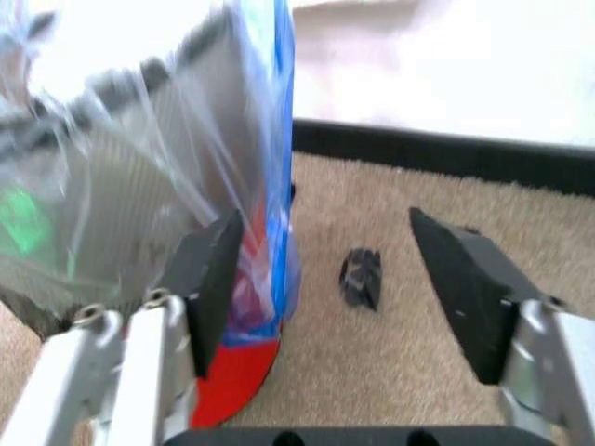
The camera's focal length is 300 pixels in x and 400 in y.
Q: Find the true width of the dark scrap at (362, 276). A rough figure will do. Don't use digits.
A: five centimetres
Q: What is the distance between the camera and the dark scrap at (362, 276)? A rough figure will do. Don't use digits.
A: thirty-seven centimetres
